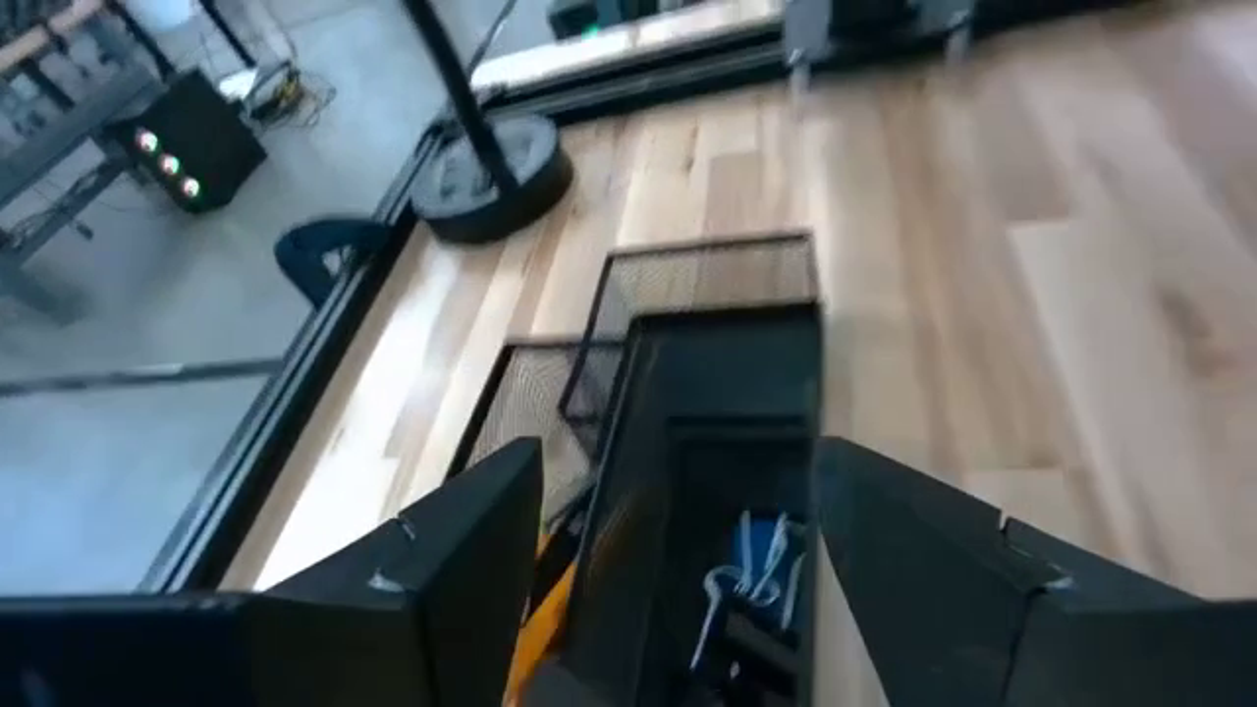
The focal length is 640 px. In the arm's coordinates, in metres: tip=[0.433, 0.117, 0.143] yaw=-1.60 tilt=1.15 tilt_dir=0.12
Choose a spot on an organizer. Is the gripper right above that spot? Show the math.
Organizer: at (717, 374)
Going straight down, the gripper lands: below the image
Error right in the image ≈ -0.016 m
Error up in the image ≈ 0.160 m
Image right, in the arm's axes = (cos(yaw), sin(yaw)) = (cos(-1.60), sin(-1.60)) = (-0.029, -1.000)
Image up, in the arm's axes = (-sin(yaw), cos(yaw)) = (1.000, -0.029)
Move = error right × image right + error up × image up = -0.016 × (-0.029, -1.000) + 0.160 × (1.000, -0.029) = (0.160, 0.011) m
New position = tip + move = (0.433, 0.117) + (0.160, 0.011) = (0.593, 0.128) m
Distance to move = √(0.160² + 0.011²) = 0.160 m
Lined up (within 0.02 m)? 0.160 ≥ 0.02, so no
